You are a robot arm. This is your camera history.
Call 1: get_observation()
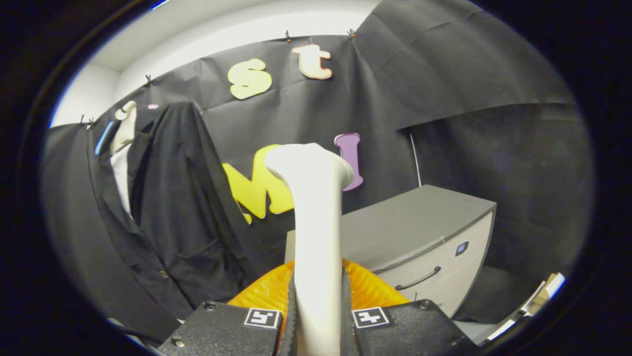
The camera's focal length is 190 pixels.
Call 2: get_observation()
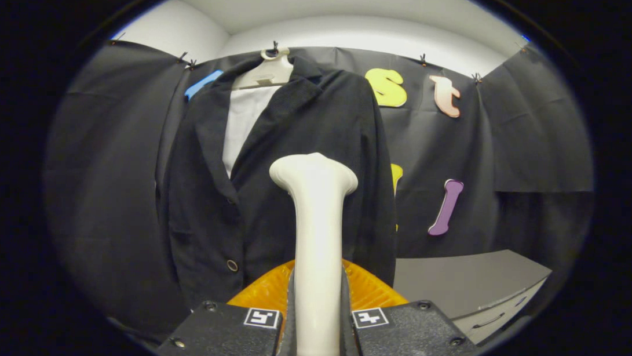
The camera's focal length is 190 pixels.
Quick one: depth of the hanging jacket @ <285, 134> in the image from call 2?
Approx. 28.2 centimetres.
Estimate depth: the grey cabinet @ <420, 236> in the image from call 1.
Approx. 33.8 centimetres.
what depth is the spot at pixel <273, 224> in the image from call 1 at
Approx. 76.1 centimetres.
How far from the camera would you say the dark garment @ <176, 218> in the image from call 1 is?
Approx. 28.5 centimetres.
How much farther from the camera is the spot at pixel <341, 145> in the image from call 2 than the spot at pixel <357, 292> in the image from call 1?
18.7 centimetres.
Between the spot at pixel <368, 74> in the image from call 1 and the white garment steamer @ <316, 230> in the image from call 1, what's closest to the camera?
The white garment steamer @ <316, 230> in the image from call 1.
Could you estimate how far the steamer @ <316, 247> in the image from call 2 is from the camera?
Approx. 11.8 centimetres.
